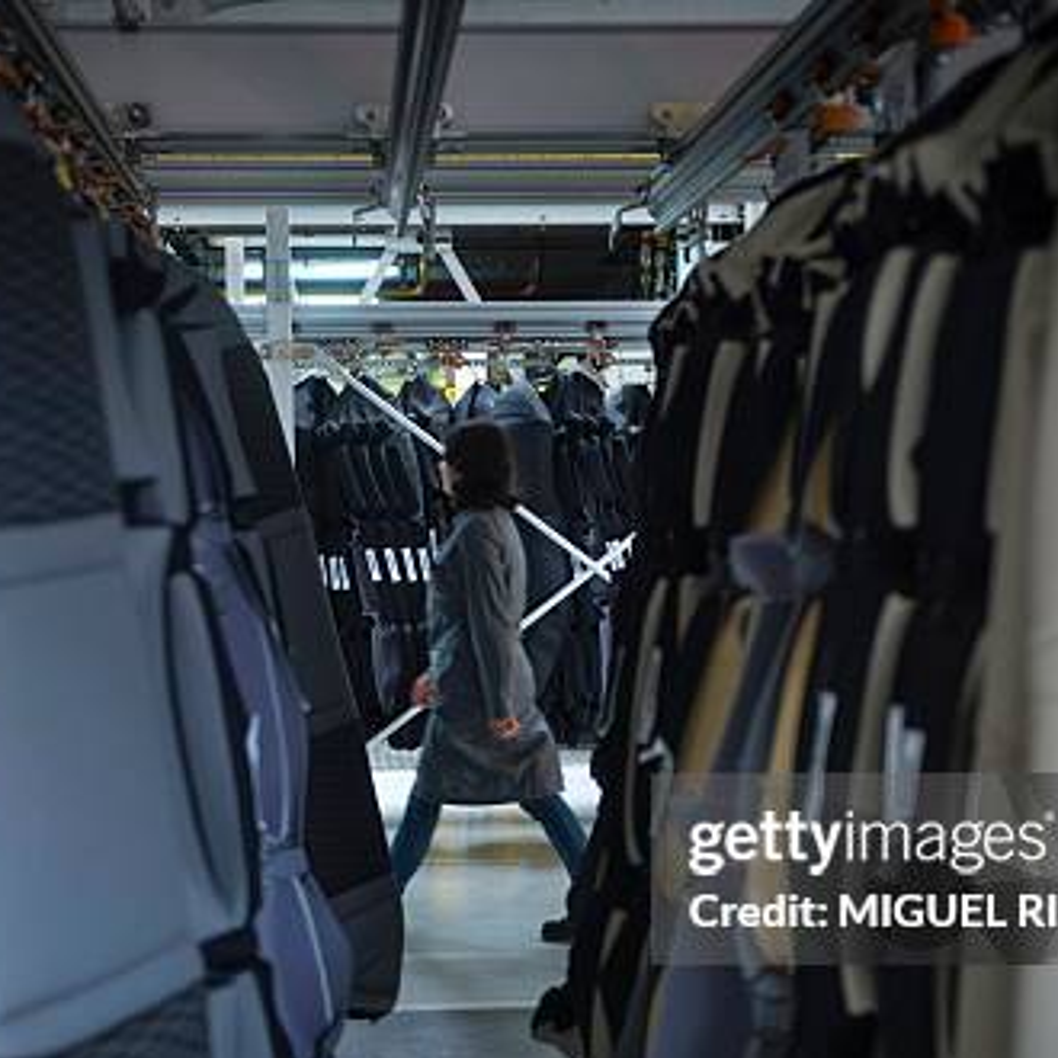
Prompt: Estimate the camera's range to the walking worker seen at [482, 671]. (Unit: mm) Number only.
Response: 4846

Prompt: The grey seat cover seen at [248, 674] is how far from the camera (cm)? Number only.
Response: 277.2

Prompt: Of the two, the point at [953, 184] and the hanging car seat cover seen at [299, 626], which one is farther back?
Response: hanging car seat cover seen at [299, 626]

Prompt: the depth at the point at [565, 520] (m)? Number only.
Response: 6.447

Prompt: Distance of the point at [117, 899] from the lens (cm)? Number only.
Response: 220.5

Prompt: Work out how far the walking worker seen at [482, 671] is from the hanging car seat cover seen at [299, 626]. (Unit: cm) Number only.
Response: 168.3

